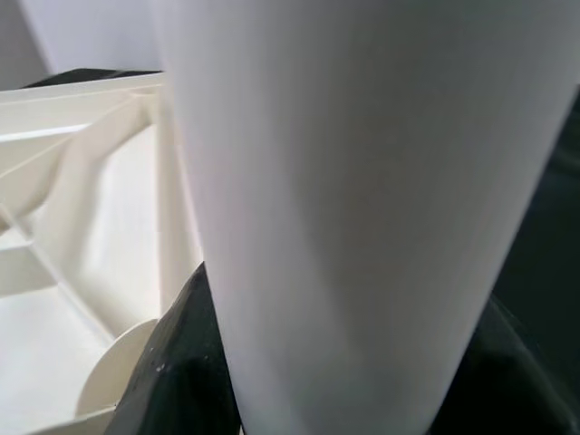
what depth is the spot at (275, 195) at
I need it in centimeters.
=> 4.8
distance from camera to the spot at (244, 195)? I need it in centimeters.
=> 5.0
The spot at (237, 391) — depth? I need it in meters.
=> 0.063
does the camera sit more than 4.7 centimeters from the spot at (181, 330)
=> Yes
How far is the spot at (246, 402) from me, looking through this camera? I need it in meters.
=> 0.062
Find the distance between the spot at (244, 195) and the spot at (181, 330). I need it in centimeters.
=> 2.8
